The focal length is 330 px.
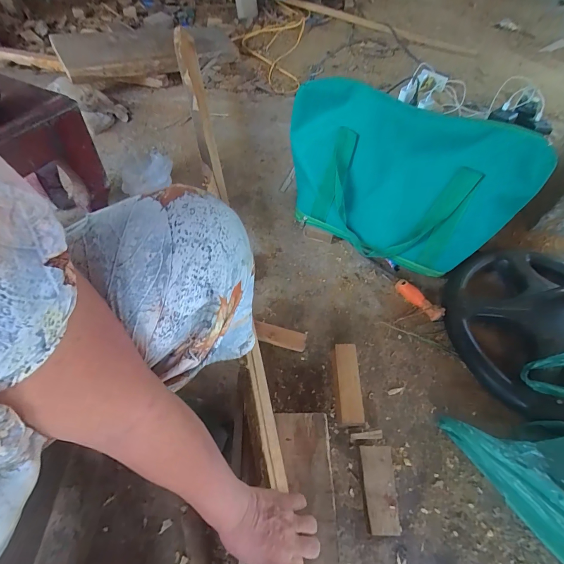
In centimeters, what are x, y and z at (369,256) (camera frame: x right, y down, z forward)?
(19.7, -5.8, 73.8)

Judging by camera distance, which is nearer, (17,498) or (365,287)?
(17,498)

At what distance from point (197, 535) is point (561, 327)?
705 millimetres

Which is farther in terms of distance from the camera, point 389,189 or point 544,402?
point 389,189

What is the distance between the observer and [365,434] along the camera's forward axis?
530 mm

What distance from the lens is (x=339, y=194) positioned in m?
0.694

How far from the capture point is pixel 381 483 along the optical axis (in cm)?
50.2

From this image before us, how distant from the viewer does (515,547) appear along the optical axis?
18.92 inches

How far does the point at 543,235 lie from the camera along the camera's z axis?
2.701ft

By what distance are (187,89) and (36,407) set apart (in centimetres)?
106.7

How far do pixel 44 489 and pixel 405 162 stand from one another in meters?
0.765

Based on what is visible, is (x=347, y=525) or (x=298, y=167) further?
(x=298, y=167)

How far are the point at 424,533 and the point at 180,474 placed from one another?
40.7cm

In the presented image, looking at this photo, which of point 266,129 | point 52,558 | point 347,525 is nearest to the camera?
point 52,558

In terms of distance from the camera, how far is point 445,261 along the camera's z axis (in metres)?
0.706

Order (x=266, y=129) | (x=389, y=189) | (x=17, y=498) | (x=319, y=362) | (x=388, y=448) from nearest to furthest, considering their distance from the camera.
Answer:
(x=17, y=498) < (x=388, y=448) < (x=319, y=362) < (x=389, y=189) < (x=266, y=129)

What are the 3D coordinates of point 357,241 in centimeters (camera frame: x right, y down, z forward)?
(16.9, -9.2, 73.6)

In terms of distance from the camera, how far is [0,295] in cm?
14.1

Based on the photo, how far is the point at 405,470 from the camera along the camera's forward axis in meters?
0.524

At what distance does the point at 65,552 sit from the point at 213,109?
1.158 meters

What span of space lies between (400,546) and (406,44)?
6.687 ft

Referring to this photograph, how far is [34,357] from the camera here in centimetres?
17.3

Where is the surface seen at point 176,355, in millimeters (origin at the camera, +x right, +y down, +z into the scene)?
(-99, 69, 306)
